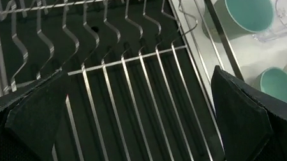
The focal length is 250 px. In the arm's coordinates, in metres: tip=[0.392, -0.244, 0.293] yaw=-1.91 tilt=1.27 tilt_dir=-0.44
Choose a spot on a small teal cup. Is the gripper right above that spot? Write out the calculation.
Small teal cup: pixel (278, 83)
Where the gripper would land: (89, 124)
Error right in the picture ≈ 0.362 m
Error up in the picture ≈ 0.089 m
Picture right, in the arm's axes = (cos(yaw), sin(yaw)) = (cos(-1.91), sin(-1.91)) = (-0.333, -0.943)
Picture up, in the arm's axes = (-sin(yaw), cos(yaw)) = (0.943, -0.333)
Move = error right × picture right + error up × picture up = 0.362 × (-0.333, -0.943) + 0.089 × (0.943, -0.333) = (-0.037, -0.371) m
Target = tip + move = (0.392, -0.244) + (-0.037, -0.371) = (0.355, -0.615) m
Length of the move = √((-0.037)² + (-0.371)²) = 0.373 m
Lined up (within 0.02 m)? 0.373 ≥ 0.02, so no
